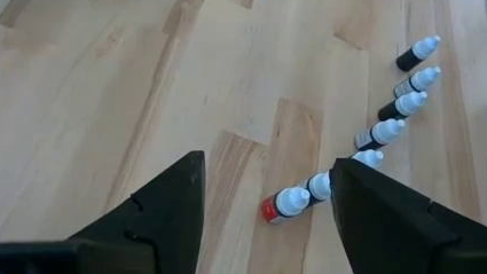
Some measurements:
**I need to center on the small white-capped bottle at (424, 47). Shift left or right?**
Right

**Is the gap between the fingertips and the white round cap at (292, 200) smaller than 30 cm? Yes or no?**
Yes

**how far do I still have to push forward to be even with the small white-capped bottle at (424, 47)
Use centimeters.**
26.0 cm

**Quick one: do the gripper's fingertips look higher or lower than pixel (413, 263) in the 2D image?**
Higher

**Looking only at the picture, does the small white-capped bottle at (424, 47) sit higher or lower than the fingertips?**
Higher

